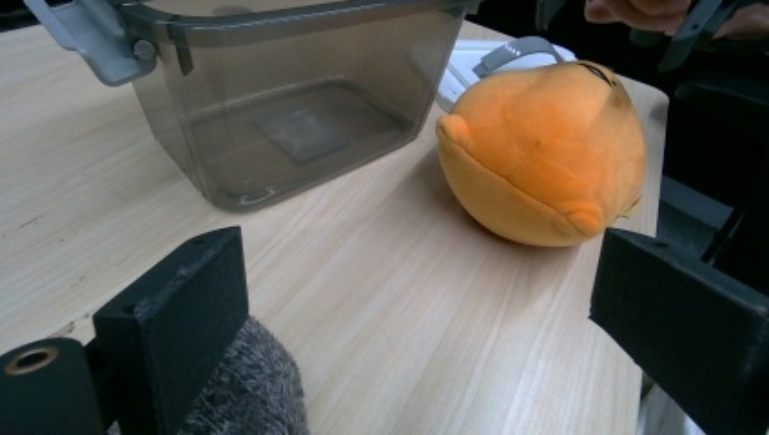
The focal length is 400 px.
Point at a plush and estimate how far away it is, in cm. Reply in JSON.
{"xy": [543, 149], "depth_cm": 21.6}
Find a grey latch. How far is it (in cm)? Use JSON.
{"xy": [80, 22], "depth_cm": 17.3}
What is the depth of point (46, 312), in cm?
19.6
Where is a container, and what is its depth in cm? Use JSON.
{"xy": [287, 86], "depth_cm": 21.1}
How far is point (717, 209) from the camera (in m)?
1.260
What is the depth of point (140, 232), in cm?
23.9
